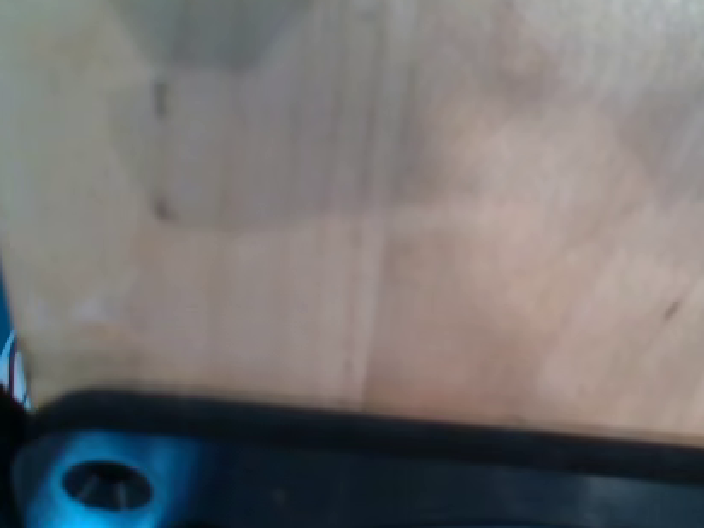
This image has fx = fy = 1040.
### Please report the distance between the lens and the spot at (622, 364).
Looks like 12.9 cm.

### Please determine how far apart the spot at (144, 248) and the spot at (199, 7) are.
I get 3.2 cm.

### depth of the spot at (597, 306)
The depth is 12.3 cm.

### Tell me the distance from the viewpoint to the spot at (421, 36).
Depth: 10.1 cm.

